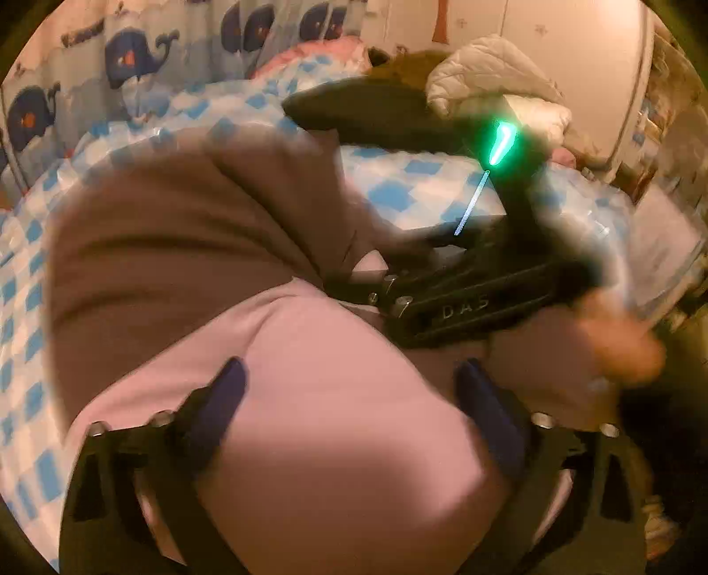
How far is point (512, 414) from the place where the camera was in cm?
7.0

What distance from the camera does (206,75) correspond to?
644mm
